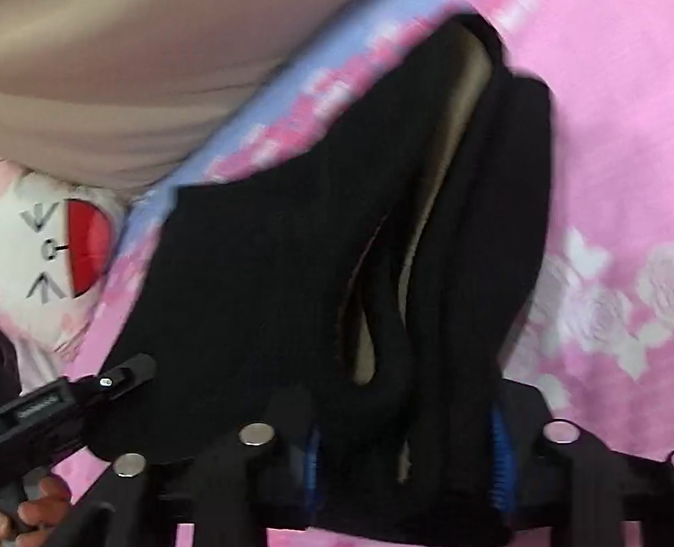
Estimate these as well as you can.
estimated 3D distance, the spot at pixel <592, 178> to the spot at pixel <282, 24> = 38.9 centimeters.
the spot at pixel <671, 255> depth from viewpoint = 10.1 centimeters.
nearest to cam (the spot at pixel <282, 24>|the spot at pixel <544, 436>) = The spot at pixel <544, 436>.
measured depth of the spot at pixel <592, 178> = 13.4 centimeters.
the spot at pixel <488, 134> distance from lens = 14.3 centimeters.
range the spot at pixel <671, 255> to the spot at pixel <562, 127> = 7.9 centimeters.
